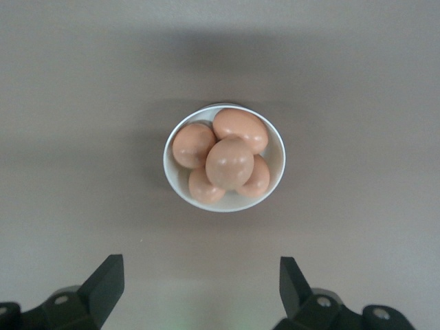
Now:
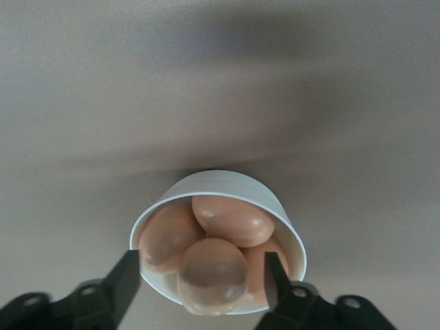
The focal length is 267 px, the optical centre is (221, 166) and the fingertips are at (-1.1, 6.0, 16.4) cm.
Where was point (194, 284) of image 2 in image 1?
[219, 171]
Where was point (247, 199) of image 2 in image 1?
[258, 116]
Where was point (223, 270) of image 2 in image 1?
[242, 161]
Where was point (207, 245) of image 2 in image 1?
[229, 142]
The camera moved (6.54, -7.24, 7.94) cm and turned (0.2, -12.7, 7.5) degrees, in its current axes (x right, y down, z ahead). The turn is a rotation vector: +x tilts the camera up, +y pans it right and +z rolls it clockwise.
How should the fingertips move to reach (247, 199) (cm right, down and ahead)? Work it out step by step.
In image 1: (258, 116)
Lens distortion: small
Without the rotation = (258, 116) rotated by (-0.2, 12.7, -7.5) degrees = (314, 106)
Shift in y = 106 - 199 = -93 px
Pixels from centre = 106 - 166 = -60 px
Depth = (focal length * move down - pixels from centre * move ahead) / shift = (267 * (-7.24) - (-60) * 7.94) / (-93) = (-1933.08 - (-476.4)) / (-93) = -1456.68 / (-93) = 15.7 cm
Right of the camera = (x - centre x) * depth / focal length = (247 - 221) * 15.7 / 267 = 1.5 cm
Down from the camera = (y - centre y) * depth / focal length = (199 - 166) * 15.7 / 267 = 1.9 cm
From the fingertips = (right, down, depth) - fingertips = (1.5, 1.9, 15.7) - (-1.1, 6.0, 16.4) = (2.6, -4.1, -0.7) cm
Would the fingertips close on that exact spot? no
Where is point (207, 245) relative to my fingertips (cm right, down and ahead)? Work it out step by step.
In image 1: (229, 142)
Lens distortion: small
Without the rotation = (229, 142) rotated by (-0.2, 12.7, -7.5) degrees = (286, 137)
Shift in y = 137 - 245 = -108 px
Pixels from centre = 137 - 166 = -29 px
Depth = (focal length * move down - pixels from centre * move ahead) / shift = (267 * (-7.24) - (-29) * 7.94) / (-108) = (-1933.08 - (-230.26)) / (-108) = -1702.82 / (-108) = 15.8 cm
Right of the camera = (x - centre x) * depth / focal length = (207 - 221) * 15.8 / 267 = -0.8 cm
Down from the camera = (y - centre y) * depth / focal length = (245 - 166) * 15.8 / 267 = 4.7 cm
From the fingertips = (right, down, depth) - fingertips = (-0.8, 4.7, 15.8) - (-1.1, 6.0, 16.4) = (0.3, -1.3, -0.6) cm
Would the fingertips close on that exact spot? maybe
